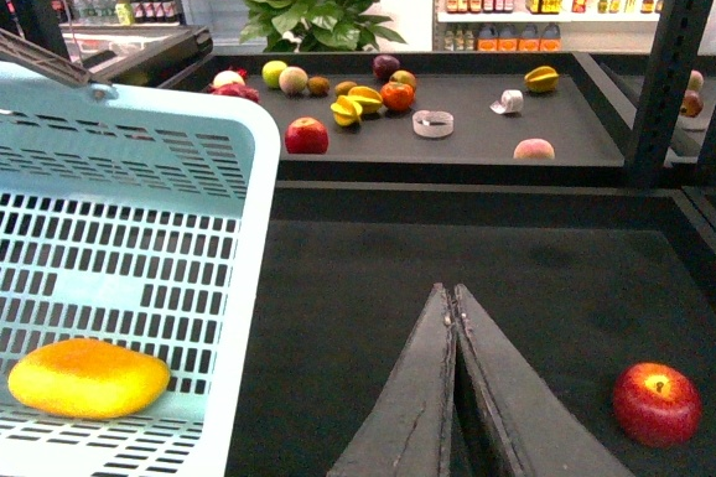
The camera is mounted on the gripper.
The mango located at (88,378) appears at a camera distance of four hundred millimetres.
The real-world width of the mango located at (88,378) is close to sixty-six millimetres.
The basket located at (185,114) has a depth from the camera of three hundred forty-two millimetres.
